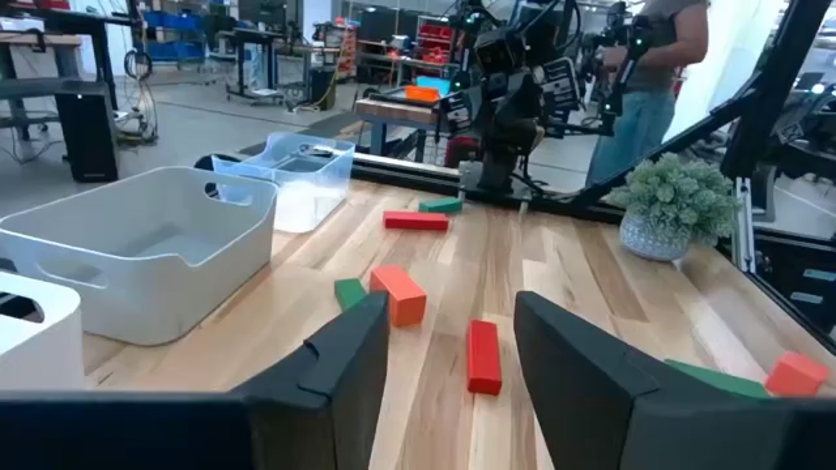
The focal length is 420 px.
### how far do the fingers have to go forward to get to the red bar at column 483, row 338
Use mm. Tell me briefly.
That'd be 210 mm.

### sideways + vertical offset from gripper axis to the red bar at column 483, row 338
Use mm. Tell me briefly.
The move is 42 mm right and 146 mm down.

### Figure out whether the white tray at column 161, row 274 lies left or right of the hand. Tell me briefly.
left

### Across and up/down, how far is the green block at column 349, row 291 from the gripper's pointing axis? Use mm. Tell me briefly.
It's 80 mm left and 132 mm down.

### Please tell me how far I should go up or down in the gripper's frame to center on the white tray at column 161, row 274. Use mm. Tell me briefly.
You'd move 69 mm down.

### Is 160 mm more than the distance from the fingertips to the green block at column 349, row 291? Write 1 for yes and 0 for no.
0

